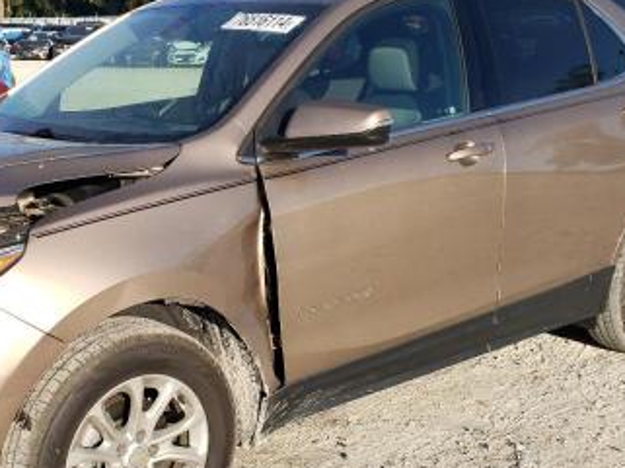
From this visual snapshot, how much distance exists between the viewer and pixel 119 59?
416 cm

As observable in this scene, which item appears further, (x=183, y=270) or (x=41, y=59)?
(x=41, y=59)

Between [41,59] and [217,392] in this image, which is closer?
[217,392]

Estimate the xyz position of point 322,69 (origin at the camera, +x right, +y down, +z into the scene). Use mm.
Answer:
(31, -586, 3592)

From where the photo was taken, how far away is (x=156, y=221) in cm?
299

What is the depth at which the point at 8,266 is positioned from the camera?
105 inches

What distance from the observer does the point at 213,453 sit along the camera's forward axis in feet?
10.4

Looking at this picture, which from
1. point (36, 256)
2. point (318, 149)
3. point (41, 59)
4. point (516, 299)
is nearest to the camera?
point (36, 256)

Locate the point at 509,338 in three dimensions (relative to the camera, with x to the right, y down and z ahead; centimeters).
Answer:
(81, 43, 420)

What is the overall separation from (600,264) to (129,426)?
245 cm

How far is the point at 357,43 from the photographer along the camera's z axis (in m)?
3.73

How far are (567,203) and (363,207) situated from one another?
1.20 metres

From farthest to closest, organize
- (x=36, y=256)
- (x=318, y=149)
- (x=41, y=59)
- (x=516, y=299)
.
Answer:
(x=41, y=59), (x=516, y=299), (x=318, y=149), (x=36, y=256)

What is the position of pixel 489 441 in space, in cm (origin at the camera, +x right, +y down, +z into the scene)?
(71, 83, 404)

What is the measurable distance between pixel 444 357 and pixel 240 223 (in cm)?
117

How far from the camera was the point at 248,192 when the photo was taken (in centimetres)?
322

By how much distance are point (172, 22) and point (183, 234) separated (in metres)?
1.46

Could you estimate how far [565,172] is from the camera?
13.9 ft

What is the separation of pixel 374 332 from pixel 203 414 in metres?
0.77

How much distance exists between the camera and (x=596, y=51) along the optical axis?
4621 millimetres

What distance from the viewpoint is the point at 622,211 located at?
4.58 meters

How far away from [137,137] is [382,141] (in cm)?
83
